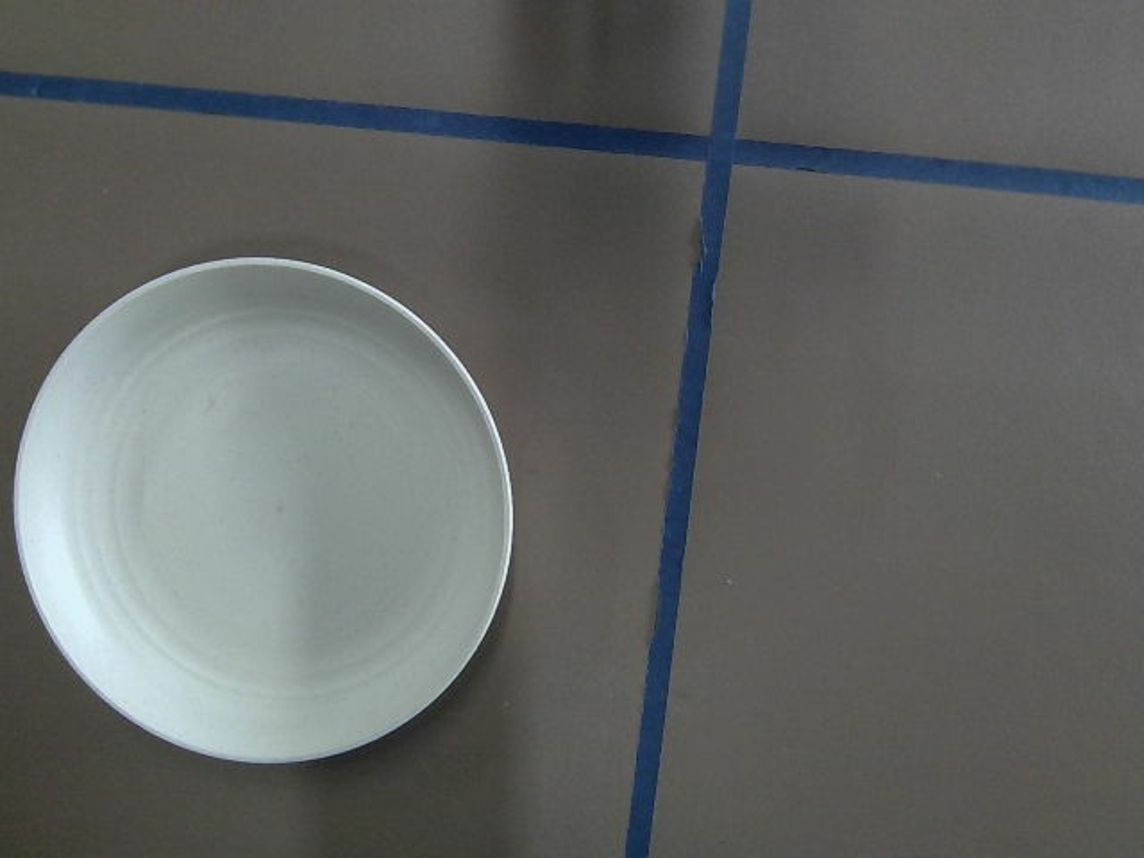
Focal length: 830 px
Please work out how wide the plate is. Tell me briefly. -> 20.7 cm, roughly.
What's the z-distance of the plate from the camera? Answer in a sentence. -> The depth is 35.6 cm.
